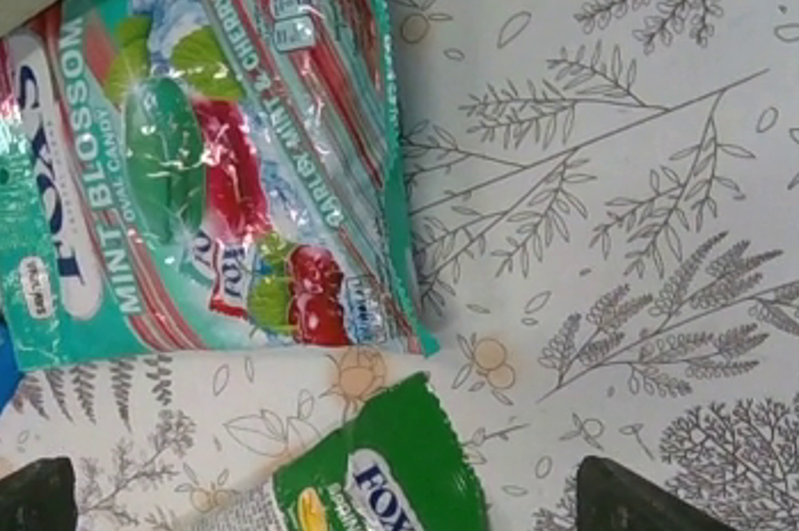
Input: What's the range from the camera to the teal mint bag at (x=184, y=129)?
Output: around 26.9 cm
Input: From the jaws, how far left or right is the teal mint bag at (x=184, y=129)?
Output: left 4.3 cm
